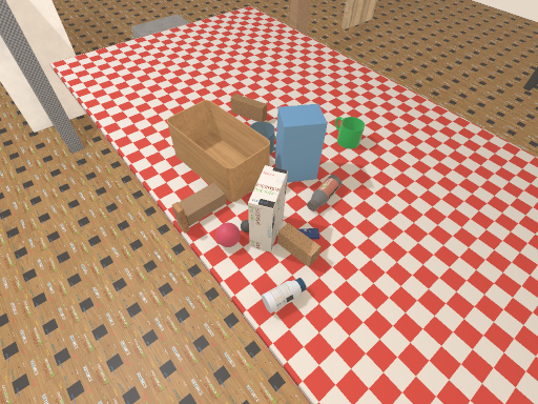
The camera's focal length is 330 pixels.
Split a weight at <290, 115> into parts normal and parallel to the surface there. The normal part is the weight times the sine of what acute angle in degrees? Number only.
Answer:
90
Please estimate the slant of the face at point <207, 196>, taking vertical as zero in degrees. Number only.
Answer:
89
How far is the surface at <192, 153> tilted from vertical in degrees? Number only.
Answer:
0
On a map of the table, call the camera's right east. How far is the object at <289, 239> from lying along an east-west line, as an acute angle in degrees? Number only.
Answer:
42
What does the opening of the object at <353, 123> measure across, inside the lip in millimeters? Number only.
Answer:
68
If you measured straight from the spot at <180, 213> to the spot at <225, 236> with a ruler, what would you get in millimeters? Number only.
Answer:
120
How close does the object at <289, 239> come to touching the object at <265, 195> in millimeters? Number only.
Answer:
8
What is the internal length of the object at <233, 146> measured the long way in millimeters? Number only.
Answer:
274
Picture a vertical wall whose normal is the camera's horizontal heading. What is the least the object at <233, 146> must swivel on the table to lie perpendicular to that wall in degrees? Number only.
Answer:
47
